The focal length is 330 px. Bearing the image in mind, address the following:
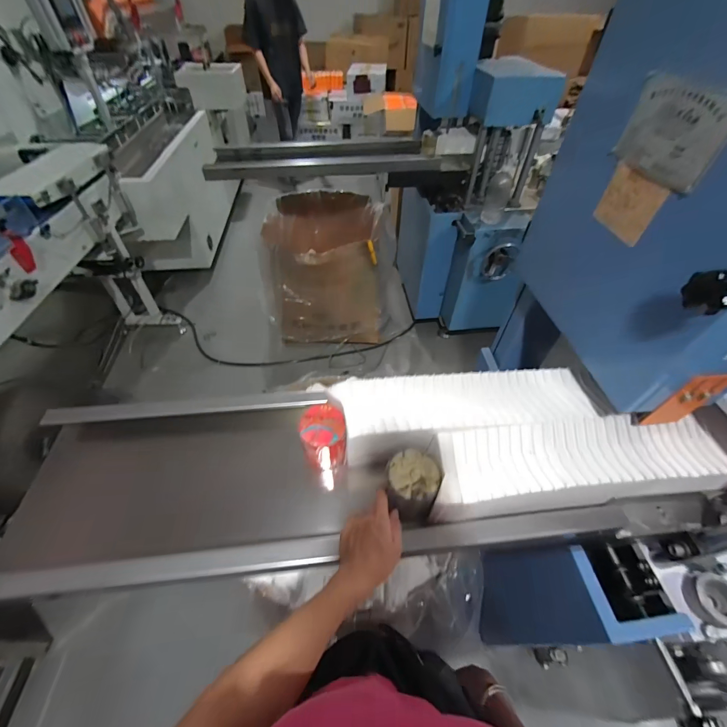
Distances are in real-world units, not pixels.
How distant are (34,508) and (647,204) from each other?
3.546 ft

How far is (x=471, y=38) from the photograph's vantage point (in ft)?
4.07

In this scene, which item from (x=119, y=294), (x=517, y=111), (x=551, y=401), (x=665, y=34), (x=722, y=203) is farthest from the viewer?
(x=119, y=294)

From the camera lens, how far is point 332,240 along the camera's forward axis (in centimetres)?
218.7

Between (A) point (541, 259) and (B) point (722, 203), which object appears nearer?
(B) point (722, 203)

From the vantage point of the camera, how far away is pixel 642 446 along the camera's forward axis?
20.90 inches

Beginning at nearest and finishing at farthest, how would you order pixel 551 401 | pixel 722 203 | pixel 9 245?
1. pixel 722 203
2. pixel 551 401
3. pixel 9 245

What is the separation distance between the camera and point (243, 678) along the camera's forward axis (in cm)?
32.1

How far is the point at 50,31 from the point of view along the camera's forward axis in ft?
5.39

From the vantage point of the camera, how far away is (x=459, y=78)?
1407mm

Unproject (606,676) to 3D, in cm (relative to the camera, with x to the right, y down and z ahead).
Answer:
(75.0, 96.8, 102.5)

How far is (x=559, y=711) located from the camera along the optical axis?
1.01m

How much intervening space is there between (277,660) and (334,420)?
1.038 feet

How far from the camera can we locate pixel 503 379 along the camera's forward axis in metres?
0.62

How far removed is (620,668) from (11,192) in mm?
2563

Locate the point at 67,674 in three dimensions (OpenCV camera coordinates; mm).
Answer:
(-956, 1005, 1071)

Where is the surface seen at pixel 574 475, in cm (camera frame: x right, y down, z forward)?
(31.7, 16.8, 49.9)

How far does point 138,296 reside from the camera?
187.2 centimetres

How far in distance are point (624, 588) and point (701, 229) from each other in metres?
0.67

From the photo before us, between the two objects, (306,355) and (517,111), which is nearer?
(517,111)

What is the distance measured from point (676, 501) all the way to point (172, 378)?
2004 millimetres

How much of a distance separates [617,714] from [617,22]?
1.66 m

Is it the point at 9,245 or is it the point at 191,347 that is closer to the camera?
the point at 9,245
